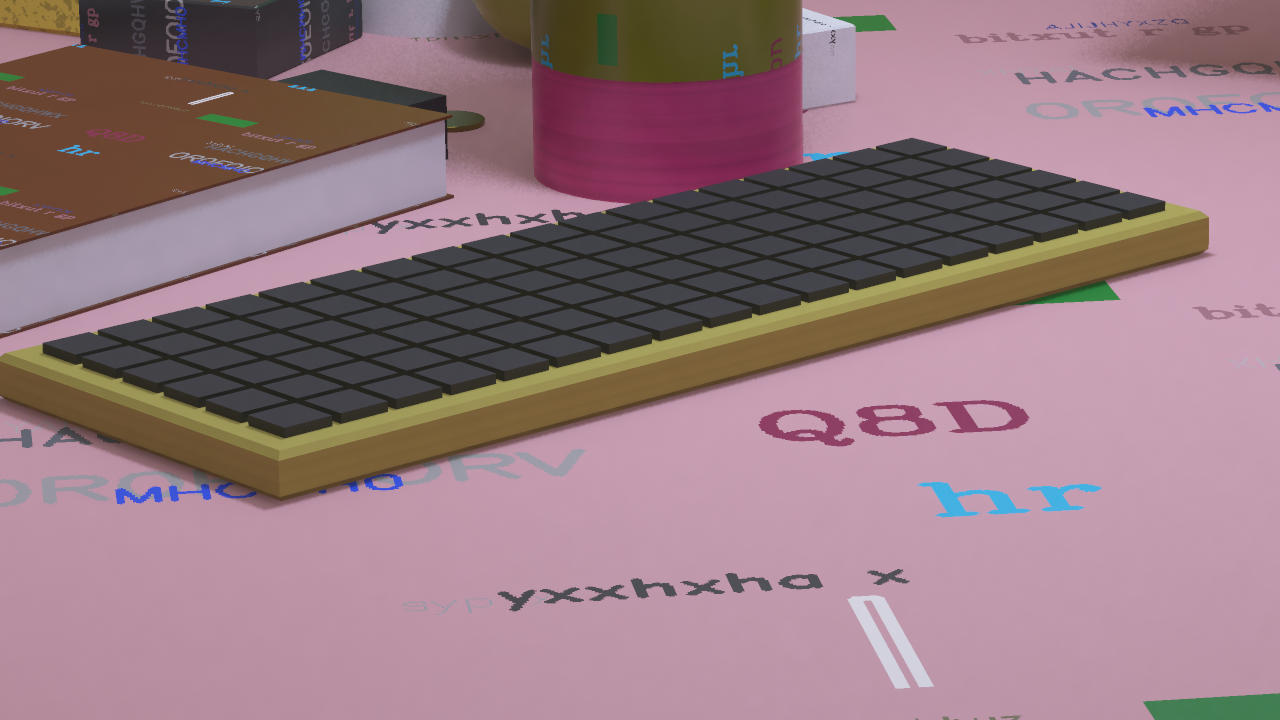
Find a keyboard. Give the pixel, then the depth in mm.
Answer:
(590,314), 1512 mm

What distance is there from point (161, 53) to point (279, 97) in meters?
0.16

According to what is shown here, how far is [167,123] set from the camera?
5.549ft

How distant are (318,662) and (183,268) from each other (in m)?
0.35

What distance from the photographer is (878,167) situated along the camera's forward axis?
65.68 inches

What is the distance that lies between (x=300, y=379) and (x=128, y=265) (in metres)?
0.16

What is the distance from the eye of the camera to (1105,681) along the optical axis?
1.26m

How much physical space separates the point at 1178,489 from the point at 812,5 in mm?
592

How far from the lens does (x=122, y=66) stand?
1.77m

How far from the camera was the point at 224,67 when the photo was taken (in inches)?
73.31

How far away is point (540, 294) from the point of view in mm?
1532

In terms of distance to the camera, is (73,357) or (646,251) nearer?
(73,357)

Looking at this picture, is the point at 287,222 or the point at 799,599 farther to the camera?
the point at 287,222

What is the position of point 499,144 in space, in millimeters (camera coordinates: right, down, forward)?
(-47, -72, 1772)

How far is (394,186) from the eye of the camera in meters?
1.68

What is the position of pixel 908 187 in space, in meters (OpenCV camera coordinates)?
(0.083, -0.053, 1.644)

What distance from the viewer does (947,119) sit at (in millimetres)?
1798
